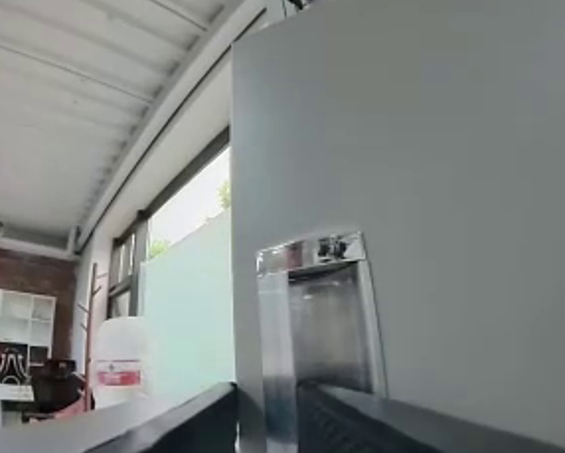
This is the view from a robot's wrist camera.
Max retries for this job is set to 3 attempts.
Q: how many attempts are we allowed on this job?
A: 3 attempts
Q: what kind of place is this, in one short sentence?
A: It's an indoor room with a white ribbed ceiling, a window and some brick wall at the back.
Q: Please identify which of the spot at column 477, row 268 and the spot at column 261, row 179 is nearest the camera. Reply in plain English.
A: That would be the spot at column 477, row 268.
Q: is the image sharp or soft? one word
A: soft
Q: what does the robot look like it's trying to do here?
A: reaching for a recessed metal handle
